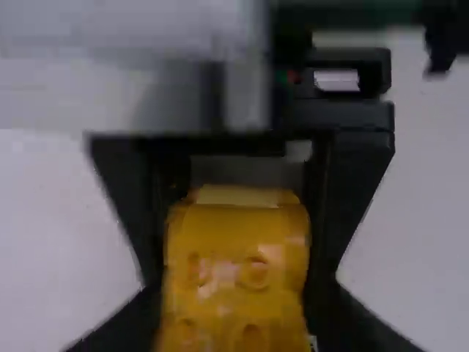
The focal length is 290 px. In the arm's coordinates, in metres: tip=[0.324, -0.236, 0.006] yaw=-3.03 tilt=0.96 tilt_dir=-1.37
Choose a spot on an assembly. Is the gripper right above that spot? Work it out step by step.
Assembly: pixel (234, 272)
Going straight down, the gripper lands at: (242, 282)
Gap right in the image ≈ 0.000 m
Gap up in the image ≈ 0.000 m
Image right, in the arm's axes = (cos(yaw), sin(yaw)) = (cos(-3.03), sin(-3.03)) = (-0.994, -0.111)
Image up, in the arm's axes = (-sin(yaw), cos(yaw)) = (0.111, -0.994)
Move = gap right · image right + gap up · image up = 0.000 · (-0.994, -0.111) + 0.000 · (0.111, -0.994) = (0.000, 0.000) m
Target = tip + move = (0.324, -0.236) + (0.000, 0.000) = (0.324, -0.236) m
Length of the move = √(0.000² + 0.000²) = 0.000 m
Lined up (within 0.02 m)? 0.000 < 0.02, so yes
